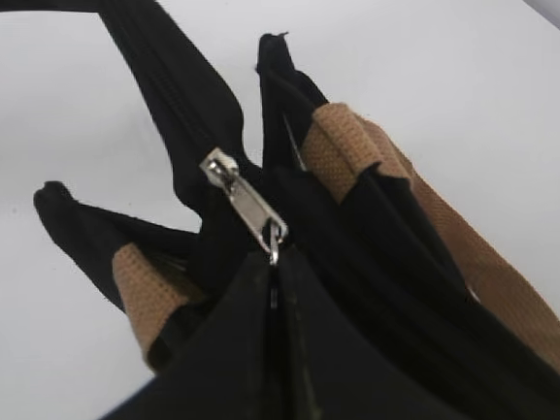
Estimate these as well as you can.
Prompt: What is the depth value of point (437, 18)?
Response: 0.418 metres, roughly.

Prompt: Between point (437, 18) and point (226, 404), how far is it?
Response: 0.430 metres

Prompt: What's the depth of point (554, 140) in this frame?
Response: I'd estimate 0.361 metres.

